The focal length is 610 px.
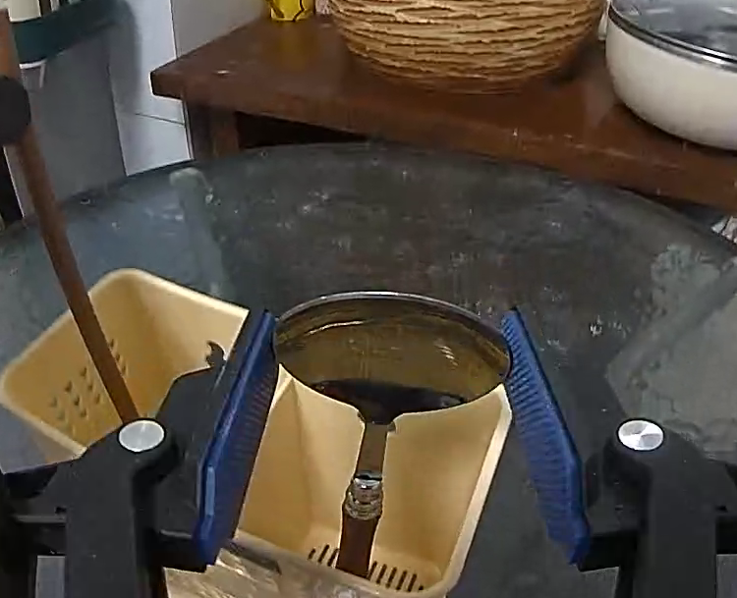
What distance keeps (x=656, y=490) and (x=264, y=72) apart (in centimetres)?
79.4

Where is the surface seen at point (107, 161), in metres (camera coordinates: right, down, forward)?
(-0.464, -0.225, 0.983)

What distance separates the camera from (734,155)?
22.97 inches

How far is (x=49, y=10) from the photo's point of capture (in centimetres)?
64.3

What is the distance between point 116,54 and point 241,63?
253 millimetres

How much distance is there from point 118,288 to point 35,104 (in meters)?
0.762

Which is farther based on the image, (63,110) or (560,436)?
(63,110)

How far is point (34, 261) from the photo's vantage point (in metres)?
0.454

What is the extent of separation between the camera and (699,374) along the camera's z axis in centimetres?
36.2

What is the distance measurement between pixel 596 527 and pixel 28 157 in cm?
15.2

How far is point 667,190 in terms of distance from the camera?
0.578 meters

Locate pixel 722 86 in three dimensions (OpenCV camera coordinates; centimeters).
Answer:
(35.8, -19.6, 50.5)

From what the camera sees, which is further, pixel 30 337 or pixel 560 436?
pixel 30 337

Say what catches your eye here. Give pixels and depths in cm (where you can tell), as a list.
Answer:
- glass table (683,316)
- cream utensil caddy (457,449): 17.8 cm
- metal spoon (388,355)

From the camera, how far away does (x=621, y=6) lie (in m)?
0.607

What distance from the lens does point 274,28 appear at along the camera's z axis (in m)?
0.910

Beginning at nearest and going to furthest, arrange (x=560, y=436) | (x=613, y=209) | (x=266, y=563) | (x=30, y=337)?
(x=560, y=436) < (x=266, y=563) < (x=30, y=337) < (x=613, y=209)

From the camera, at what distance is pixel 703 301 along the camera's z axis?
16.32 inches
